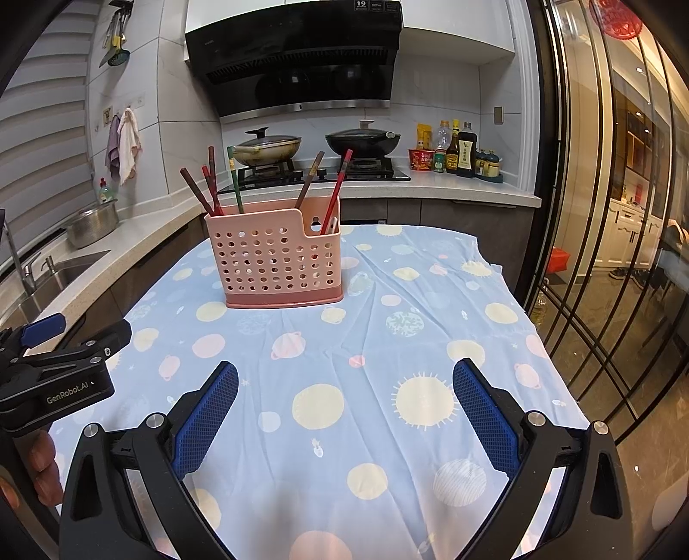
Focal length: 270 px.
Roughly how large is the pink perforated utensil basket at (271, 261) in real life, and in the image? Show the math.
Actual size ≈ 15.9 cm
Edge pixels: (270, 201), (280, 307)
Apparent size = √((280 − 270)² + (307 − 201)²) = 106 px
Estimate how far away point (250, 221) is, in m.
0.318
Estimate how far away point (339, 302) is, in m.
0.397
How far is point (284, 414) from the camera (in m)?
0.239
